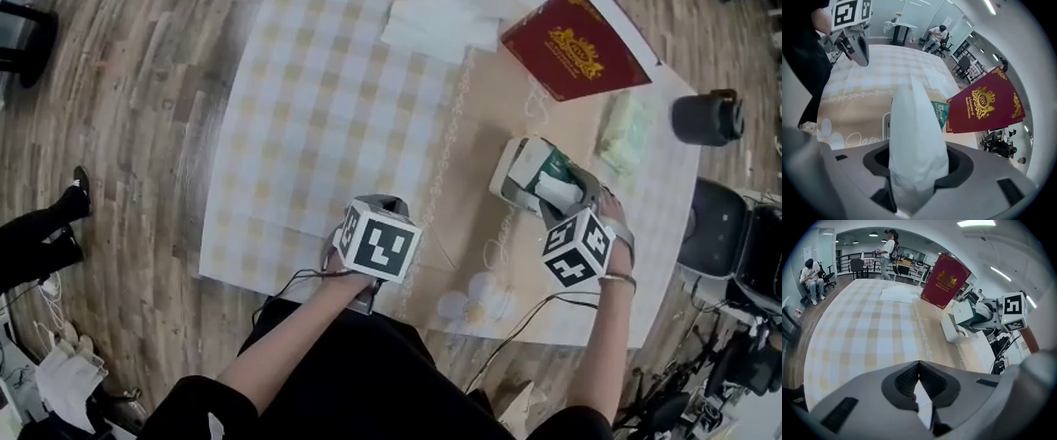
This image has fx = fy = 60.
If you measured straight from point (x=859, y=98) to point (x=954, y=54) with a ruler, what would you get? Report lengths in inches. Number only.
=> 197.4
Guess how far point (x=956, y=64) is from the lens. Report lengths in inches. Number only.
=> 113.7
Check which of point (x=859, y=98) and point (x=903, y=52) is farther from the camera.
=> point (x=903, y=52)
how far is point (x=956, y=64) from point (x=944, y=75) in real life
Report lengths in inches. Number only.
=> 150.1
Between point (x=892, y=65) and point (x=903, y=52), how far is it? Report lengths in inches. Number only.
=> 7.2
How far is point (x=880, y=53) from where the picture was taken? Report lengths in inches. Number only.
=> 10.7
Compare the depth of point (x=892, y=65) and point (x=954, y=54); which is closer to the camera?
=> point (x=892, y=65)
